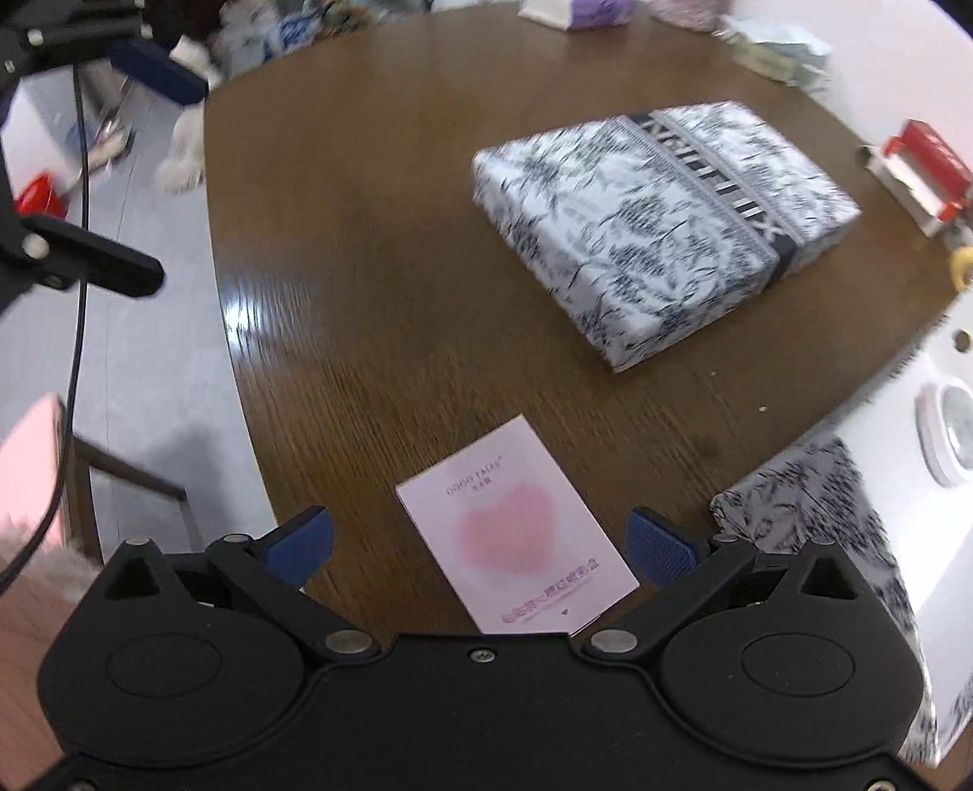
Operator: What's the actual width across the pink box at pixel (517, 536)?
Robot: 7.1 cm, roughly.
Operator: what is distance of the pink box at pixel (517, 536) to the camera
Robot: It's roughly 19.4 cm from the lens.
